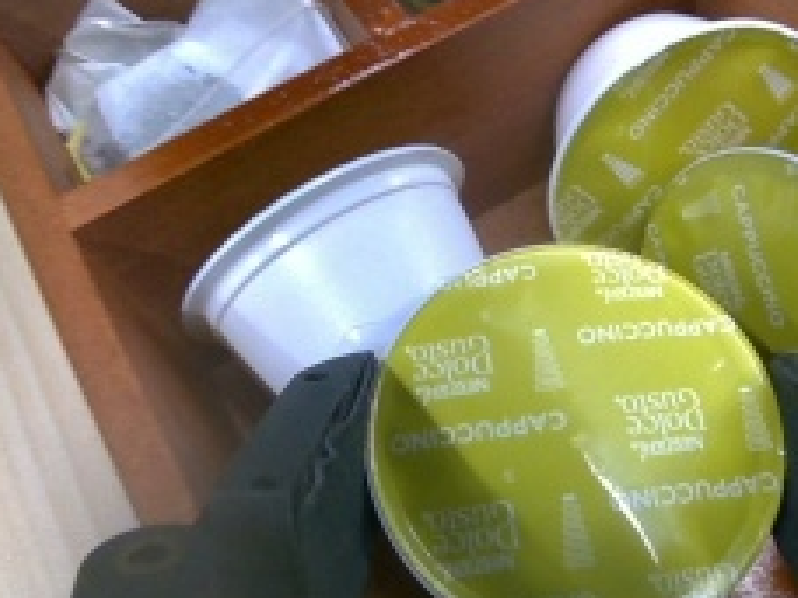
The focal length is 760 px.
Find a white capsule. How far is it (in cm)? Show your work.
Position in the image: (337, 274)
Edge pixels: (243, 356), (453, 155)
Size in the image = √((453 − 243)² + (356 − 155)²) = 291 px
Physical size ≈ 4.5 cm
Depth = focal length × physical size / size in the image = 760 × 4.5 / 291 = 11.8 cm
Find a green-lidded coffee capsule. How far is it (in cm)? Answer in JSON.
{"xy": [575, 445], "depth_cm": 8.3}
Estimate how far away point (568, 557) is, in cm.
8.0
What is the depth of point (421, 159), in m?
0.116
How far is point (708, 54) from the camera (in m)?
0.116
